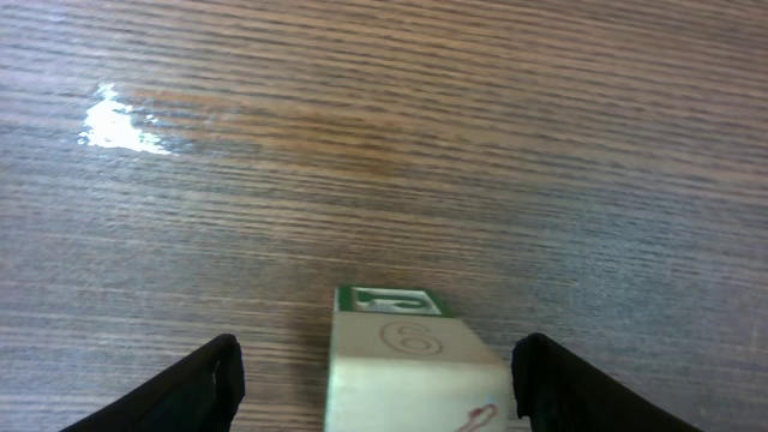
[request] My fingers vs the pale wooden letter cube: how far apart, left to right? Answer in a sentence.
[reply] Taken left-right from the claw, the pale wooden letter cube is located 0.007 metres right.
